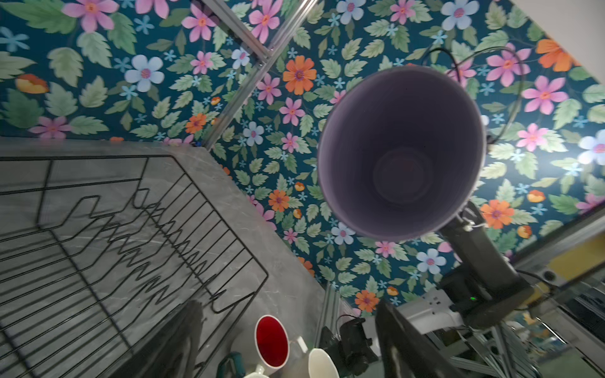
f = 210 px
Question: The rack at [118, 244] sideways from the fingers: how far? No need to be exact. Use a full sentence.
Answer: The left/right displacement of the rack at [118, 244] relative to the tool tip is 0.31m to the left.

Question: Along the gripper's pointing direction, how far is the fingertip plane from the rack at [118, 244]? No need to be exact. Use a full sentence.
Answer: Ignoring sideways offset, the rack at [118, 244] is ahead of the fingertips along the tool axis by 0.25m.

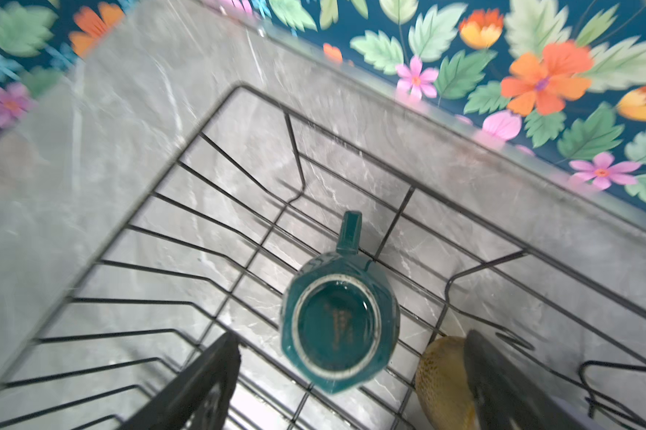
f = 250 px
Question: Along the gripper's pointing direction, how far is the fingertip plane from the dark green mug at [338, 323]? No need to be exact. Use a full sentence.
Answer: Ignoring sideways offset, the dark green mug at [338, 323] is ahead of the fingertips along the tool axis by 0.03m.

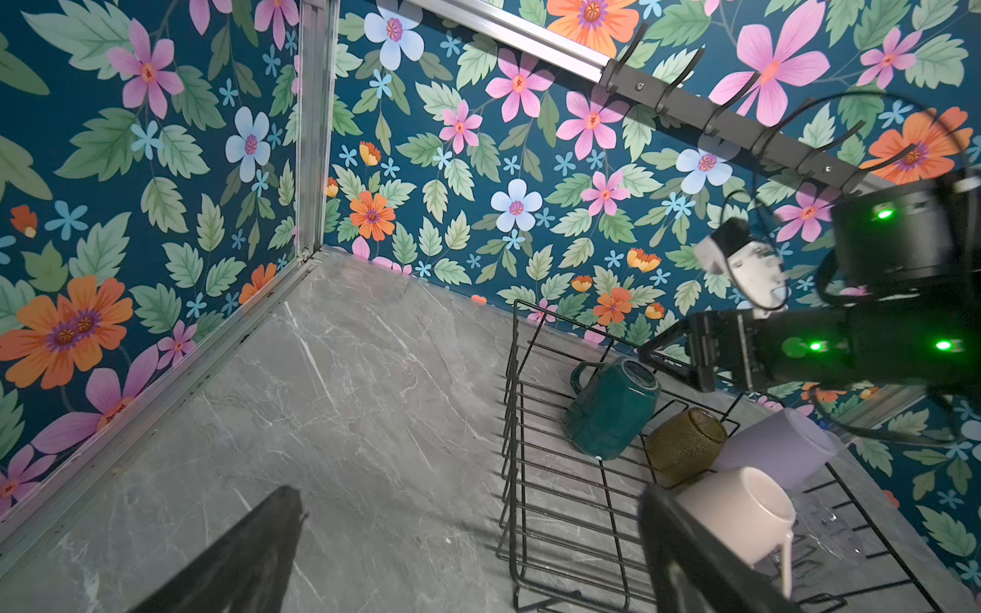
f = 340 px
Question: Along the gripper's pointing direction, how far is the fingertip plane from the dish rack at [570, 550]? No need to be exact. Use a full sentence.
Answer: Ignoring sideways offset, the dish rack at [570, 550] is ahead of the fingertips along the tool axis by 0.16m.

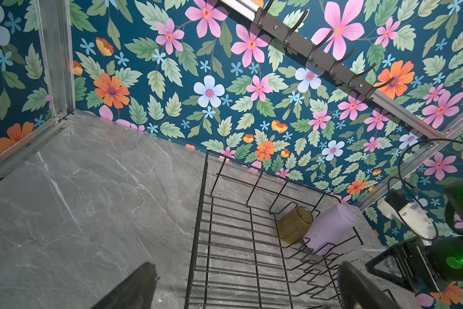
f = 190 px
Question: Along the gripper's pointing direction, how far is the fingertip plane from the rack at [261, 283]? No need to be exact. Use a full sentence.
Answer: Ignoring sideways offset, the rack at [261, 283] is ahead of the fingertips along the tool axis by 0.20m.

